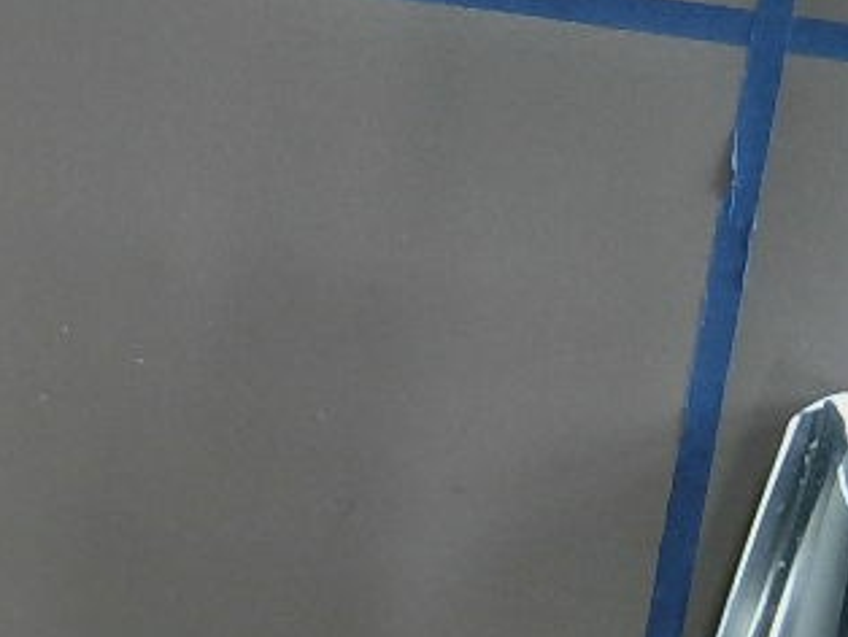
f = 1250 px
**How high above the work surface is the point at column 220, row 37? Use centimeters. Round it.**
Roughly 0 cm

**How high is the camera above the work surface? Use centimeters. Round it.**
Roughly 35 cm

